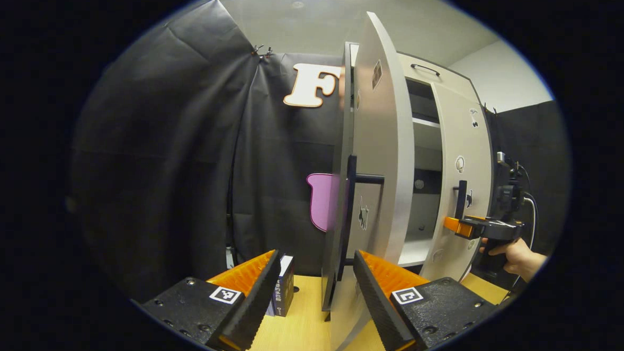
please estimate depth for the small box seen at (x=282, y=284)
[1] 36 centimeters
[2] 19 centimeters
1
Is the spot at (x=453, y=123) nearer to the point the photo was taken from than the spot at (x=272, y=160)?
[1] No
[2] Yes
2
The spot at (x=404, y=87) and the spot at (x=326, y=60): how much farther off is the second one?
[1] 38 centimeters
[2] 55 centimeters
2
